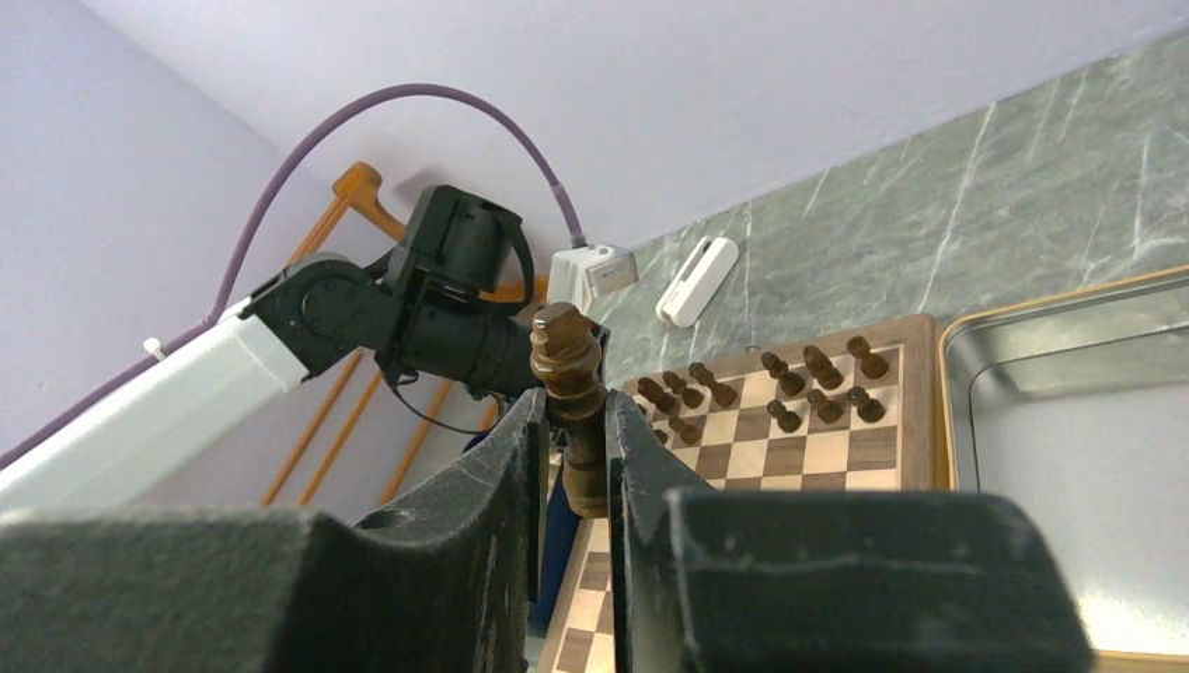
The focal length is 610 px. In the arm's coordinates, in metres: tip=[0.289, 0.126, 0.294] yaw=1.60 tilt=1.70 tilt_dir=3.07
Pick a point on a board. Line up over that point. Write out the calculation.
Board: pixel (853, 454)
Spot straight below the gripper: below the picture
Offset right in the picture ~ -0.006 m
Offset up in the picture ~ 0.145 m
Picture right, in the arm's axes = (cos(yaw), sin(yaw)) = (cos(1.60), sin(1.60)) = (-0.029, 1.000)
Picture up, in the arm's axes = (-sin(yaw), cos(yaw)) = (-1.000, -0.029)
Move = offset right * picture right + offset up * picture up = -0.006 * (-0.029, 1.000) + 0.145 * (-1.000, -0.029) = (-0.145, -0.010) m
New position = tip + move = (0.289, 0.126) + (-0.145, -0.010) = (0.144, 0.116) m
Length of the move = sqrt((-0.145)**2 + (-0.010)**2) = 0.145 m
Lined up before moving (within 0.02 m)? 0.145 >= 0.02, so no
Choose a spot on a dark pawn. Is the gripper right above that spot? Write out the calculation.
Dark pawn: pixel (868, 410)
Spot straight below the gripper: below the picture
Offset right in the picture ~ 0.016 m
Offset up in the picture ~ 0.164 m
Picture right, in the arm's axes = (cos(yaw), sin(yaw)) = (cos(1.60), sin(1.60)) = (-0.029, 1.000)
Picture up, in the arm's axes = (-sin(yaw), cos(yaw)) = (-1.000, -0.029)
Move = offset right * picture right + offset up * picture up = 0.016 * (-0.029, 1.000) + 0.164 * (-1.000, -0.029) = (-0.164, 0.011) m
New position = tip + move = (0.289, 0.126) + (-0.164, 0.011) = (0.125, 0.137) m
Length of the move = sqrt((-0.164)**2 + 0.011**2) = 0.164 m
Lined up (within 0.02 m)? 0.164 >= 0.02, so no
